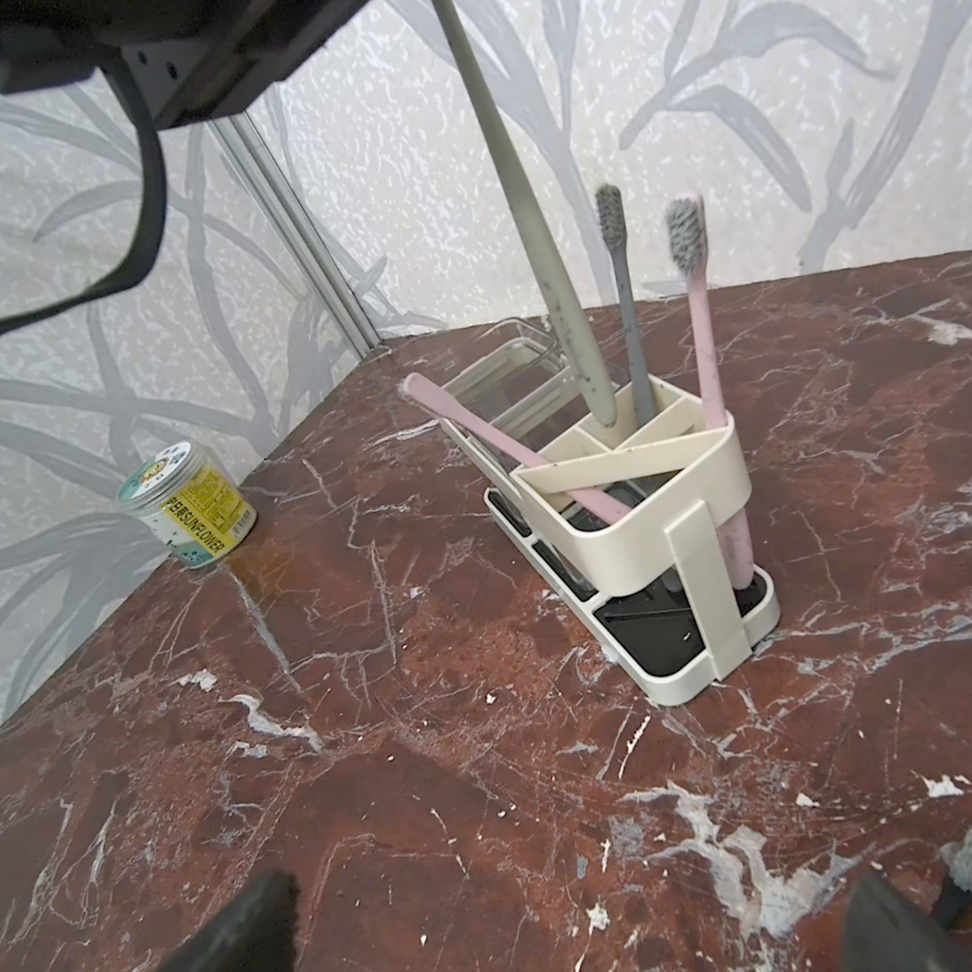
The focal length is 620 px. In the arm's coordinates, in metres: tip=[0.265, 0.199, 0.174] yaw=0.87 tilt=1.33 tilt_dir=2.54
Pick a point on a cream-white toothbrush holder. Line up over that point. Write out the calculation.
Cream-white toothbrush holder: at (702, 486)
Spot straight below the gripper: below the image
Offset right in the image ≈ 0.033 m
Offset up in the image ≈ 0.158 m
Image right, in the arm's axes = (cos(yaw), sin(yaw)) = (cos(0.87), sin(0.87)) = (0.645, 0.764)
Image up, in the arm's axes = (-sin(yaw), cos(yaw)) = (-0.764, 0.645)
Move = offset right × image right + offset up × image up = 0.033 × (0.645, 0.764) + 0.158 × (-0.764, 0.645) = (-0.099, 0.127) m
New position = tip + move = (0.265, 0.199) + (-0.099, 0.127) = (0.166, 0.326) m
Distance to move = √((-0.099)² + 0.127²) = 0.161 m
Already lined up (within 0.02 m)? 0.161 ≥ 0.02, so no
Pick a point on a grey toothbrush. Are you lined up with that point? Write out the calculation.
Grey toothbrush: at (637, 365)
Spot straight below the gripper: below the image
Offset right in the image ≈ 0.019 m
Offset up in the image ≈ 0.224 m
Image right, in the arm's axes = (cos(yaw), sin(yaw)) = (cos(0.87), sin(0.87)) = (0.645, 0.764)
Image up, in the arm's axes = (-sin(yaw), cos(yaw)) = (-0.764, 0.645)
Move = offset right × image right + offset up × image up = 0.019 × (0.645, 0.764) + 0.224 × (-0.764, 0.645) = (-0.159, 0.159) m
New position = tip + move = (0.265, 0.199) + (-0.159, 0.159) = (0.106, 0.358) m
Distance to move = √((-0.159)² + 0.159²) = 0.225 m
Lined up (within 0.02 m)? 0.225 ≥ 0.02, so no
